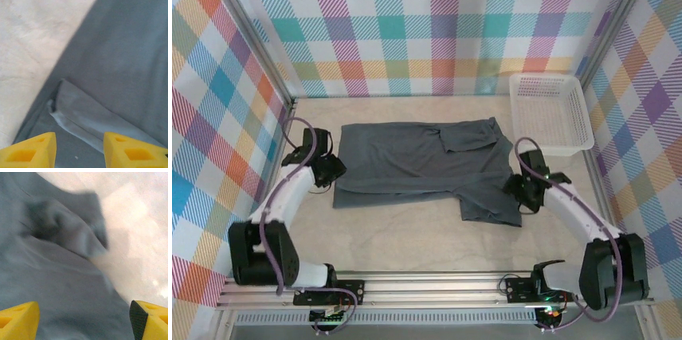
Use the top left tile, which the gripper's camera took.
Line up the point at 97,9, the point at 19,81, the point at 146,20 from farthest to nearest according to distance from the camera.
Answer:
the point at 146,20 → the point at 97,9 → the point at 19,81

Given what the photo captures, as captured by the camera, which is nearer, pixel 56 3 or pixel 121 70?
pixel 56 3

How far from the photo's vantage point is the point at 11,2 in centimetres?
17.1

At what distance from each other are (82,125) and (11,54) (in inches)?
4.97

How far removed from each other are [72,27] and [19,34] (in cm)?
6.7

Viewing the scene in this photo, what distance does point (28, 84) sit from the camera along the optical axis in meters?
0.18

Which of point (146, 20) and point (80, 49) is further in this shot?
point (146, 20)

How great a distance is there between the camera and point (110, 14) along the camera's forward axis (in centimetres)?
20.6

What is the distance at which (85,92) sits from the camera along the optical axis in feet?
0.66

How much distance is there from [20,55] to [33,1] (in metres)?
0.07

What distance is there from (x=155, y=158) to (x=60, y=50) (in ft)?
0.52

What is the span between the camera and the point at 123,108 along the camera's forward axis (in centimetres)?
21.8

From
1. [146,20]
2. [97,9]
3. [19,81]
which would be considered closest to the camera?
[19,81]

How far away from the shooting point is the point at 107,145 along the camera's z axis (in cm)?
8.3

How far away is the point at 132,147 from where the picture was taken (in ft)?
0.23

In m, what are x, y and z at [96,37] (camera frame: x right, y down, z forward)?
(0.017, -0.063, 0.202)

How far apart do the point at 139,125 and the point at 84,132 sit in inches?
3.38

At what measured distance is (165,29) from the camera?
23.1cm

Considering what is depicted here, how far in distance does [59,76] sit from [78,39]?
55 millimetres

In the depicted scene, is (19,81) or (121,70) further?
(121,70)

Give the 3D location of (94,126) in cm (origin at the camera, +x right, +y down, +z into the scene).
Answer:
(1.4, 5.8, 20.7)

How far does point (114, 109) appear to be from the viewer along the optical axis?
215 millimetres

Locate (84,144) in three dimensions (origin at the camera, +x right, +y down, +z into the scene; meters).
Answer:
(0.000, 0.083, 0.205)
